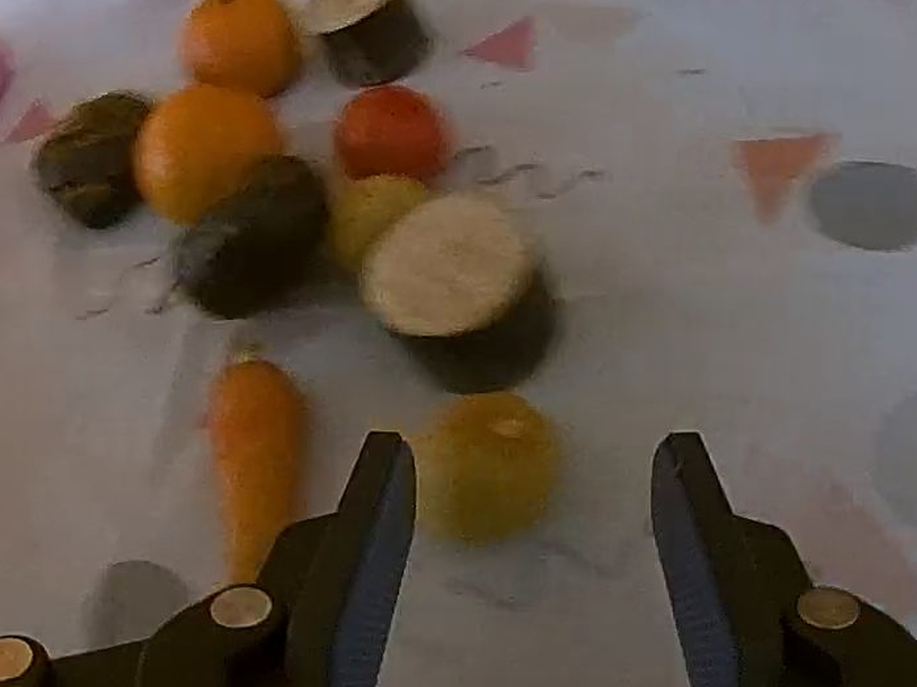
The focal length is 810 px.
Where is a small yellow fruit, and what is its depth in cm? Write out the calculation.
Pixel: (487, 466)
Endpoints: (475, 395), (500, 543)
Size in the image = √((500 − 475)² + (543 − 395)²) = 150 px
Actual size ≈ 2.7 cm
Depth = focal length × actual size ÷ size in the image = 810 × 2.7 ÷ 150 = 14.6 cm
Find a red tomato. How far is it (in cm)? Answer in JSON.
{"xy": [392, 134], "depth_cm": 19.5}
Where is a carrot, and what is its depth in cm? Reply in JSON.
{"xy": [255, 452], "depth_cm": 15.0}
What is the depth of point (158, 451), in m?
0.168
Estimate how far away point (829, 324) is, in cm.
15.8
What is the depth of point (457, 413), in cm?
14.3
